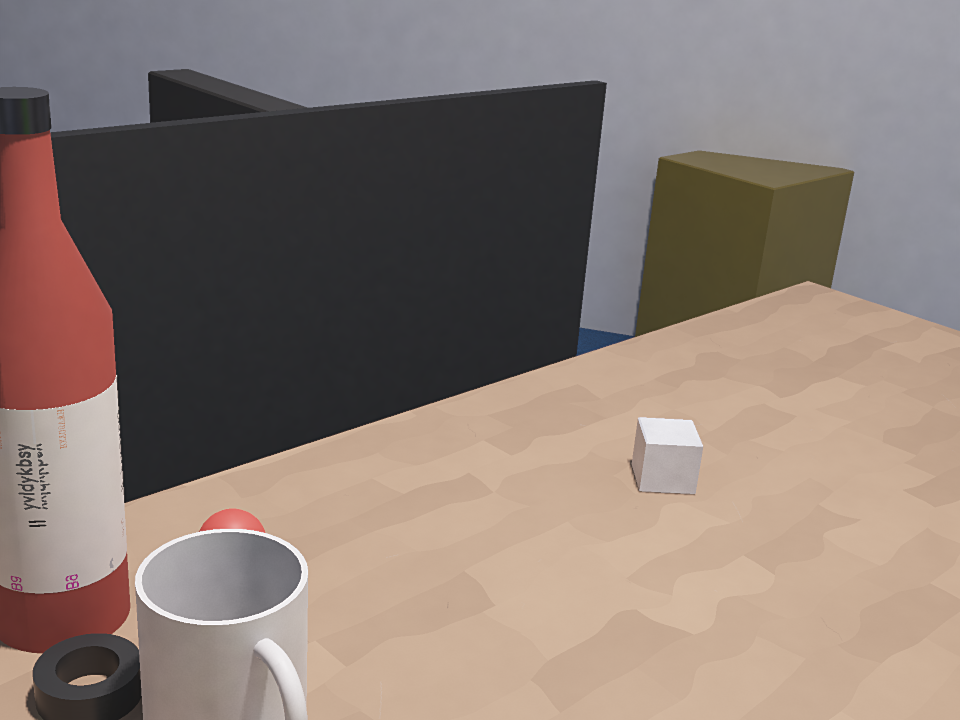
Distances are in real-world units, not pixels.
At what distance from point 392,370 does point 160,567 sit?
84.7cm

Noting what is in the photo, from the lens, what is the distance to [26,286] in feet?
1.833

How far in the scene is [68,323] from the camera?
1.865ft

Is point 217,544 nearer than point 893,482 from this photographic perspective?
Yes

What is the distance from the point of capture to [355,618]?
68.0 cm

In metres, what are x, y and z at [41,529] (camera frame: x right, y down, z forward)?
(-0.231, 0.089, 0.600)

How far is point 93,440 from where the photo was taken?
59.9 centimetres

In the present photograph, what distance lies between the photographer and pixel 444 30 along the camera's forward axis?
11.290ft

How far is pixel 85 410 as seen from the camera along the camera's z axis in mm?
588

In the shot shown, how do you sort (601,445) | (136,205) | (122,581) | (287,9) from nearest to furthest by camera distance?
(122,581)
(601,445)
(136,205)
(287,9)

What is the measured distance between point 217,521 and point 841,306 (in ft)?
2.665

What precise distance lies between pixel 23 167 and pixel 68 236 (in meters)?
0.044

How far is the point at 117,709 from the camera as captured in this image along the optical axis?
585 millimetres

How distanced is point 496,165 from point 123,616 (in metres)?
0.881

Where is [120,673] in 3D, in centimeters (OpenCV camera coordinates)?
(-18.7, 16.3, 59.2)

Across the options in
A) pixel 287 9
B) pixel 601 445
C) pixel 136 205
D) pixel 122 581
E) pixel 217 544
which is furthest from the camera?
pixel 287 9

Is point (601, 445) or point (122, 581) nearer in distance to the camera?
point (122, 581)

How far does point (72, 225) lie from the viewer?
3.479 ft

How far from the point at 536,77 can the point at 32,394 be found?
300.6 cm

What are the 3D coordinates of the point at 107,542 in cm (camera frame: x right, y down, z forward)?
(-20.5, 10.1, 62.8)

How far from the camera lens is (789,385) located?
1.047 meters

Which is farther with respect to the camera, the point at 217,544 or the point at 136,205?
the point at 136,205

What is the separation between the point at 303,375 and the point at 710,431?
1.776ft
